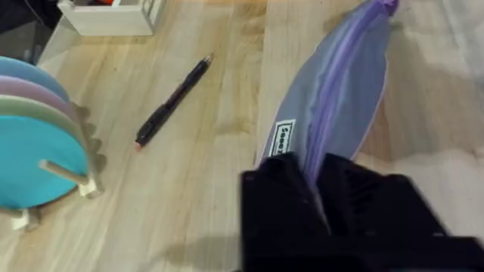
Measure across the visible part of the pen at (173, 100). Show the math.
Real span ≈ 14.3 cm
Edge pixels: (137, 143), (211, 56)
Apparent span = √((211 − 137)² + (143 − 56)²) = 114 px
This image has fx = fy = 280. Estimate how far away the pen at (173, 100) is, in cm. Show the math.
Distance from the camera = focal length × real span / apparent span = 280 × 14.3 / 114 = 35.1 cm
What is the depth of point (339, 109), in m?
0.195
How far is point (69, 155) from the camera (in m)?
0.250
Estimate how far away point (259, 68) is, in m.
0.337
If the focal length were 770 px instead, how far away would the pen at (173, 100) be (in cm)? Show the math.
Distance from the camera = focal length × real span / apparent span = 770 × 14.3 / 114 = 96.6 cm
